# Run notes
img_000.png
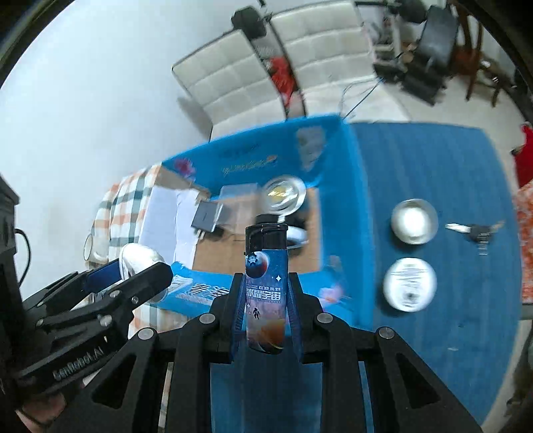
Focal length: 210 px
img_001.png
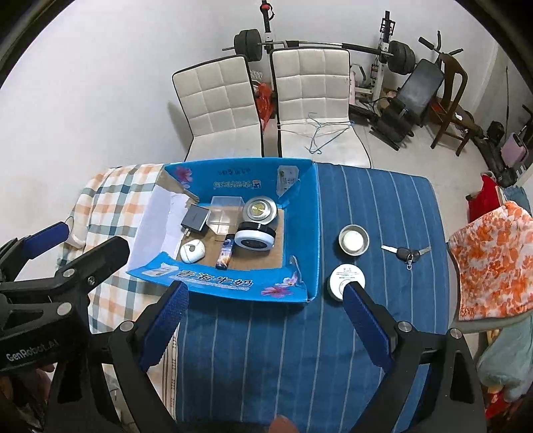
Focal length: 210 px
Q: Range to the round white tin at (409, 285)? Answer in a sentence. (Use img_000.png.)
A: In camera coordinates, the round white tin at (409, 285) has a depth of 21.9 cm.
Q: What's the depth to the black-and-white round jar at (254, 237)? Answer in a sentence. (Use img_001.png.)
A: The black-and-white round jar at (254, 237) has a depth from the camera of 36.1 cm.
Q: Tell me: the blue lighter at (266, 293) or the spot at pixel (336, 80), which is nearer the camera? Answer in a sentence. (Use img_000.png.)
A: Between the blue lighter at (266, 293) and the spot at pixel (336, 80), the one closer to the camera is the blue lighter at (266, 293).
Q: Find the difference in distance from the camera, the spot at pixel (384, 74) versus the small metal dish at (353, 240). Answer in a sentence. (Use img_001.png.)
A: The distance from the camera to the spot at pixel (384, 74) exceeds that to the small metal dish at (353, 240) by 99.3 cm.
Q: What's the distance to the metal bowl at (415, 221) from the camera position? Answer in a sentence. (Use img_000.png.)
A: Measured from the camera, the metal bowl at (415, 221) is 25.0 cm away.
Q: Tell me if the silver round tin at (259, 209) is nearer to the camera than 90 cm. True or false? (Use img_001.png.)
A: true
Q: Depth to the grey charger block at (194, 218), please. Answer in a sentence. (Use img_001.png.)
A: From the lens, the grey charger block at (194, 218) is about 44.2 cm away.
